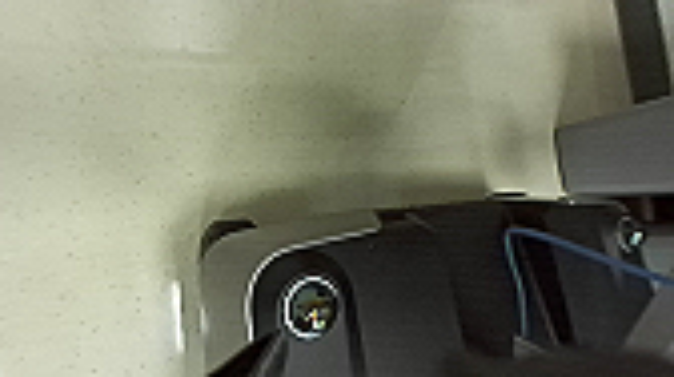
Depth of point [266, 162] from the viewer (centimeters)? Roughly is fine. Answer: Roughly 62 centimeters.
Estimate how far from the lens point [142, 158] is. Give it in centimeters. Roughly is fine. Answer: Roughly 54 centimeters.
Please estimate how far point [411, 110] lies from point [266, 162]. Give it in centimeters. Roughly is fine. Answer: Roughly 35 centimeters.
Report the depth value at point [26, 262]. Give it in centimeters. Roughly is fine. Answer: Roughly 48 centimeters.
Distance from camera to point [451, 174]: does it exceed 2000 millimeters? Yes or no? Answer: No.
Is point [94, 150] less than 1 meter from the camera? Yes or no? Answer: Yes.
